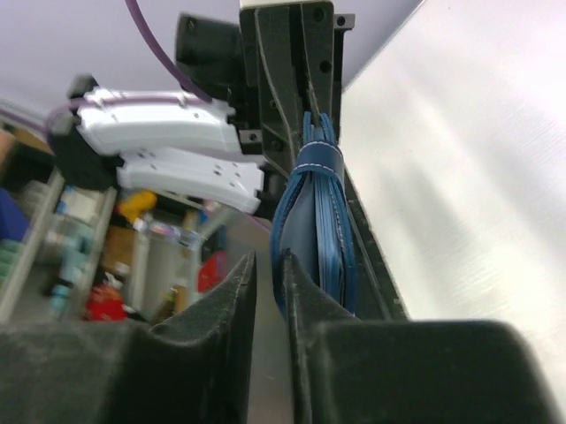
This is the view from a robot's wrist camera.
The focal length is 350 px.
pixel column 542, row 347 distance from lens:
307 mm.
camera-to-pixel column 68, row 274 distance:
2094 mm.
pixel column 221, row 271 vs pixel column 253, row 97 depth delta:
603 mm.
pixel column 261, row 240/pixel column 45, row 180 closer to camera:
Pixel column 261, row 240.
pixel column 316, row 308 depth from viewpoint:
85 mm.
